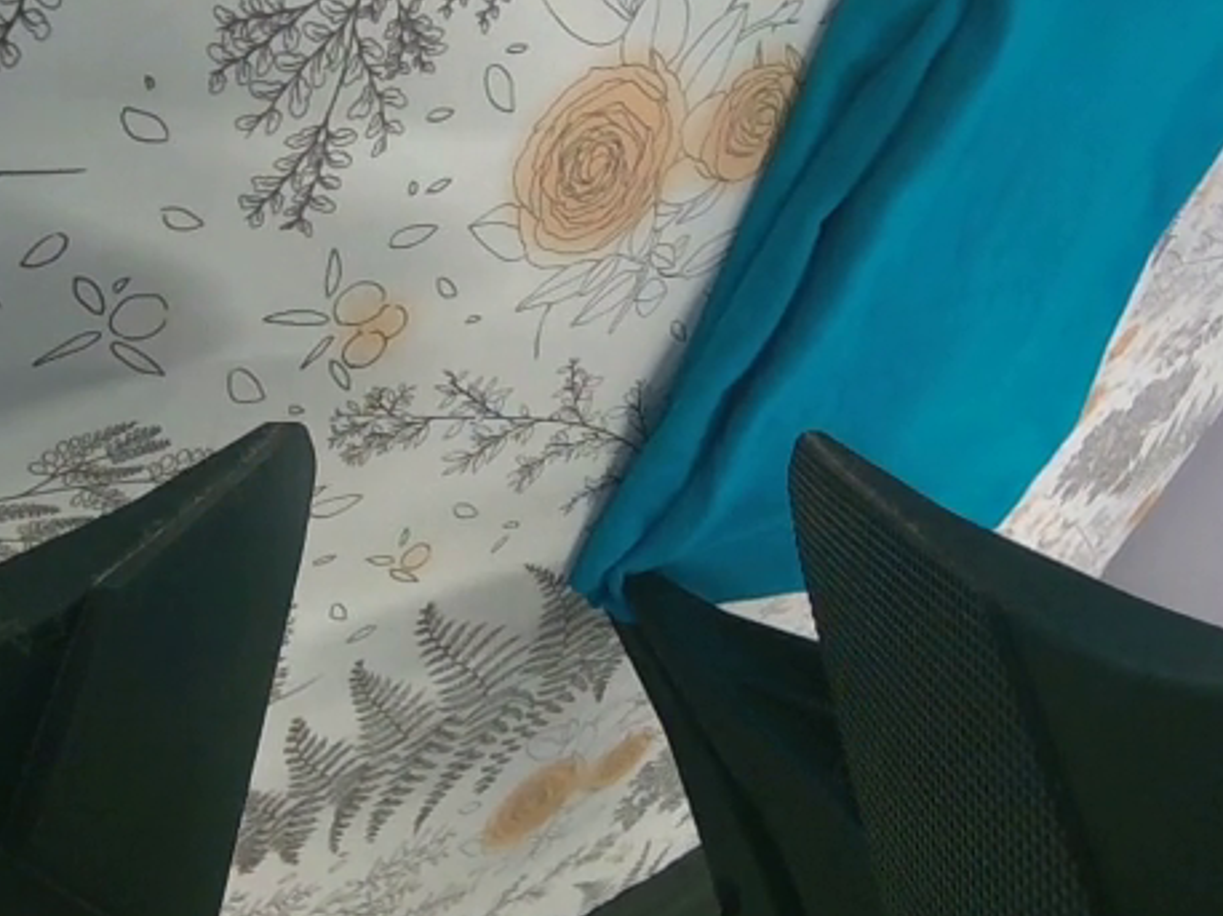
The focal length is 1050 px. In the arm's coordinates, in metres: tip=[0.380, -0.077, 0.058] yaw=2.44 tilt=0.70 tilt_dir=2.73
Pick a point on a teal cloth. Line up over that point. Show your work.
Teal cloth: at (1048, 46)
Spot straight below the gripper: (378, 301)
Offset right in the image: about 0.147 m
Offset up in the image: about 0.015 m
Image right, in the arm's axes = (cos(yaw), sin(yaw)) = (cos(2.44), sin(2.44)) = (-0.764, 0.645)
Image up, in the arm's axes = (-sin(yaw), cos(yaw)) = (-0.645, -0.764)
Move = offset right * image right + offset up * image up = 0.147 * (-0.764, 0.645) + 0.015 * (-0.645, -0.764) = (-0.122, 0.083) m
Goal = tip + move = (0.380, -0.077) + (-0.122, 0.083) = (0.258, 0.006) m
Length of the move = sqrt((-0.122)^2 + 0.083^2) = 0.148 m
Lined up already (within 0.02 m)? 0.148 >= 0.02, so no
